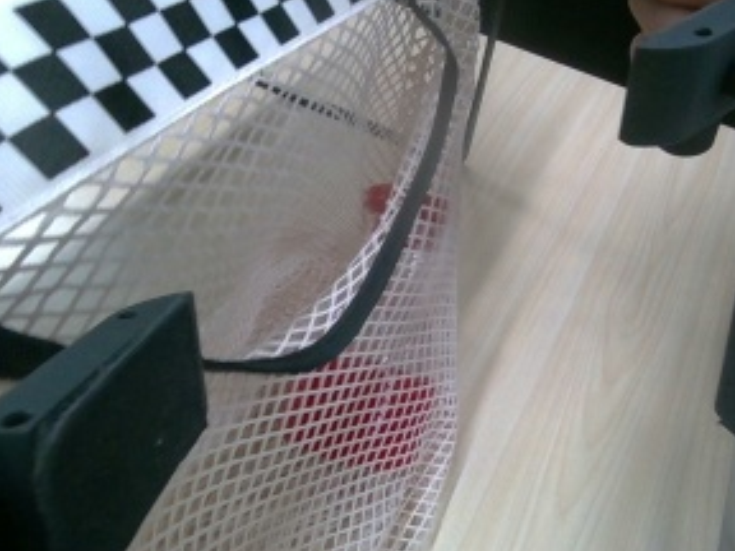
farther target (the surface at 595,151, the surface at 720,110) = the surface at 595,151
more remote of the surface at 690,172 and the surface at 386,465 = the surface at 690,172
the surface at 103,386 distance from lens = 2.6 in
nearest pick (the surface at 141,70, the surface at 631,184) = the surface at 141,70
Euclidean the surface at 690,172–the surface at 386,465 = 14.6 in
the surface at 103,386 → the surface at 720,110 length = 4.8 in
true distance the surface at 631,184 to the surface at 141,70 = 16.0 in
